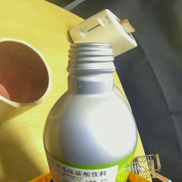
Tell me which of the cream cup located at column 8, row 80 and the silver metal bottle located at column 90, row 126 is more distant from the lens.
the cream cup
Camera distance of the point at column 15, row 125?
~0.216 m
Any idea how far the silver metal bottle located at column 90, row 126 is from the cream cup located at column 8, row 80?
~0.190 m
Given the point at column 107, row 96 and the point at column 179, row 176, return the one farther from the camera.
the point at column 179, row 176
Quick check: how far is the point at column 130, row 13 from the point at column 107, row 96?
~0.882 m
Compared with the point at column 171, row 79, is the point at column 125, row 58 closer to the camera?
no
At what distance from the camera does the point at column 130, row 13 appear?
~0.753 m
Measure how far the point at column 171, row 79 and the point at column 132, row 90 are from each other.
~0.209 m
